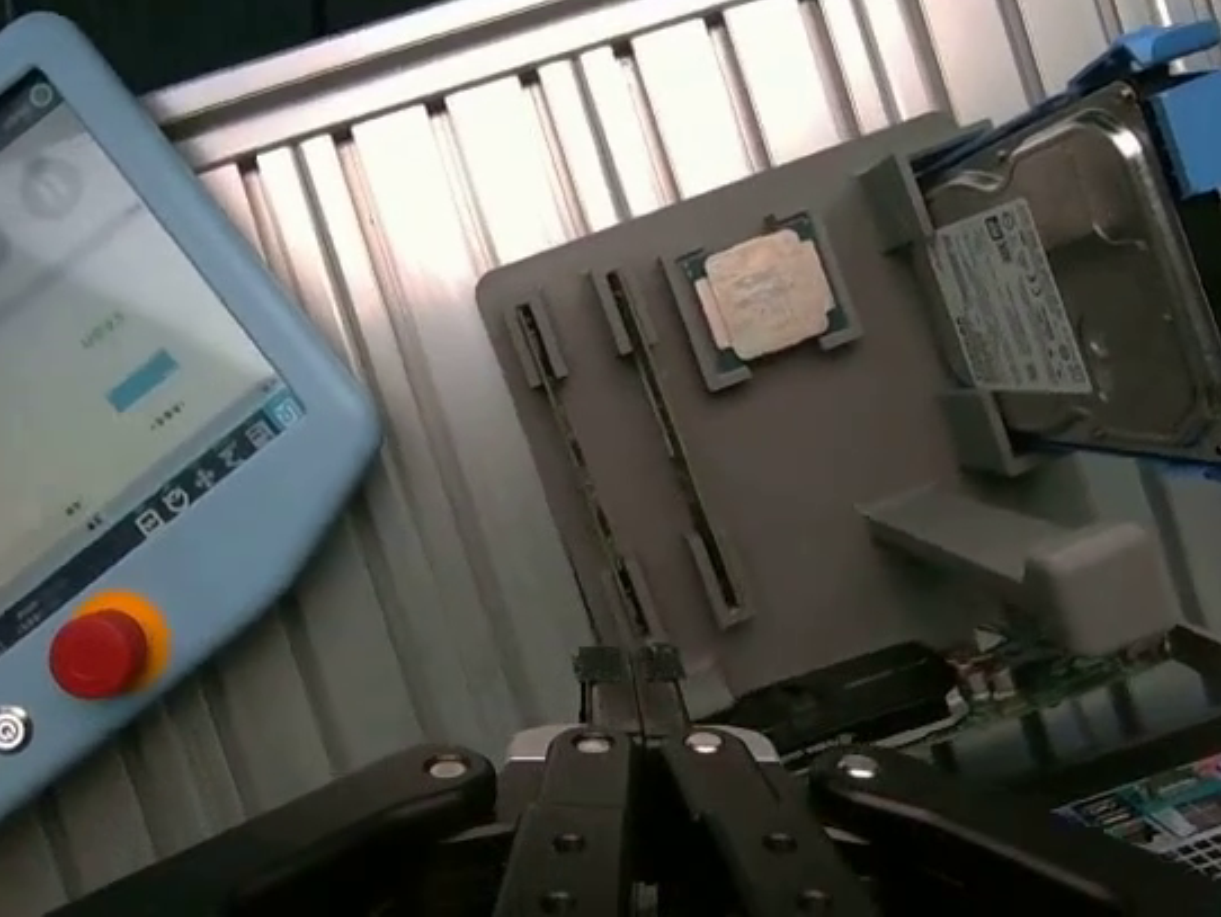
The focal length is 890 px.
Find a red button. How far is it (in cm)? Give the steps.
Pixel: (97, 652)
Edge pixels: (94, 613), (103, 698)
Size in pixels = sqrt((103 - 94)^2 + (698 - 613)^2) = 85 px
Physical size ≈ 2.9 cm
Depth = focal length * physical size / size in pixels = 890 * 2.9 / 85 = 30.4 cm
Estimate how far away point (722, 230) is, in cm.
35.7
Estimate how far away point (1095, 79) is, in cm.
22.3
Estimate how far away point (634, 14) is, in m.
0.36
